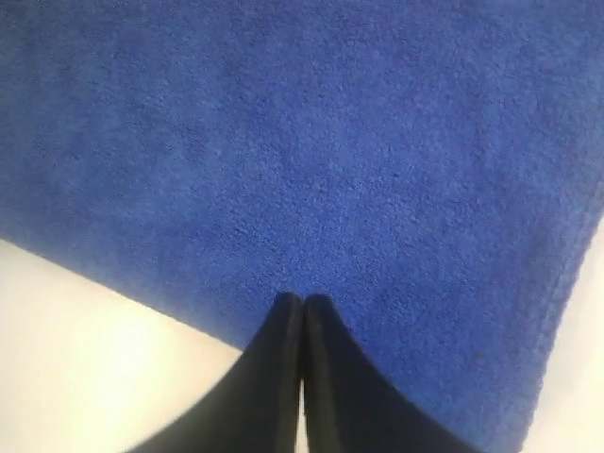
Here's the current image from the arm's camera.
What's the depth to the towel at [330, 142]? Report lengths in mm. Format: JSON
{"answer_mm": 167}
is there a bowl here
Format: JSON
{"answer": false}
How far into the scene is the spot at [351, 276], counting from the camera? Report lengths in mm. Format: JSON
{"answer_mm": 167}
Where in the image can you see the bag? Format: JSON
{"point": null}
